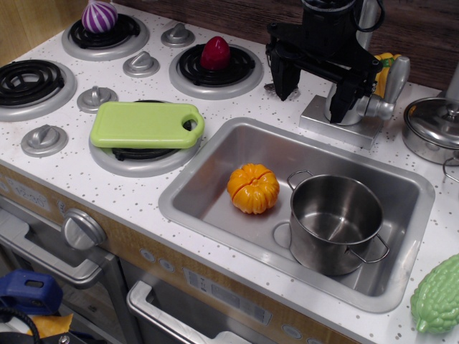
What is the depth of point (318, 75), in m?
0.367
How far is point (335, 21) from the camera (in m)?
0.312
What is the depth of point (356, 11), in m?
0.336
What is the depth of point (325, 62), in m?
0.363
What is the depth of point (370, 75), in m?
0.336
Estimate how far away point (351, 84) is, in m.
0.342
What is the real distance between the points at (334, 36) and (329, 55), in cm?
1.8
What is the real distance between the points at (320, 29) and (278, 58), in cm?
5.3
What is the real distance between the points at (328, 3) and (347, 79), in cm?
6.5
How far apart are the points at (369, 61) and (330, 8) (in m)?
0.057
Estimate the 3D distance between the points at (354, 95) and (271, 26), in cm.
9.1
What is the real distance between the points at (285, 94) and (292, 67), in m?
0.026
